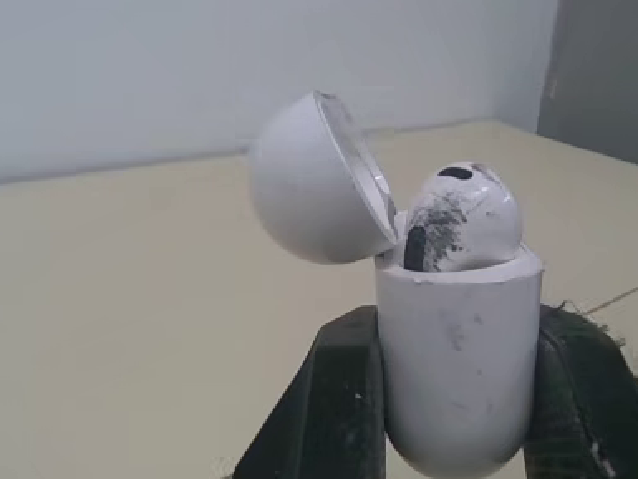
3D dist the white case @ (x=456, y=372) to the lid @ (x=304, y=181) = 1 inch
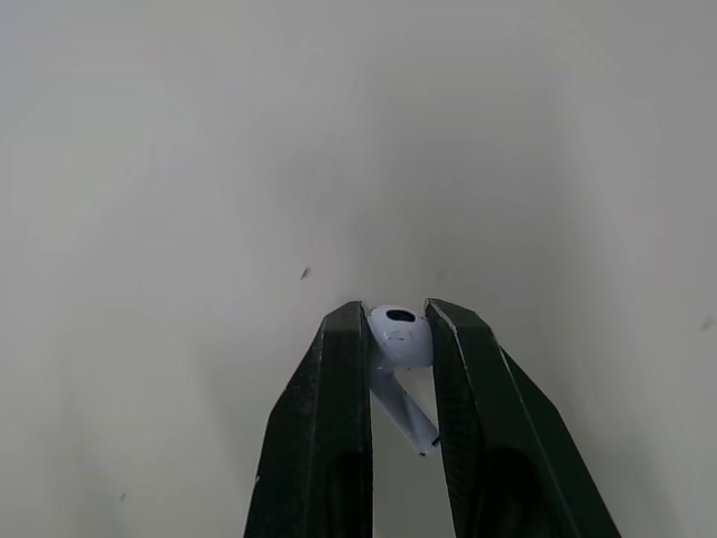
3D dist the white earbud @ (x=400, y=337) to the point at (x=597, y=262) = 2 inches
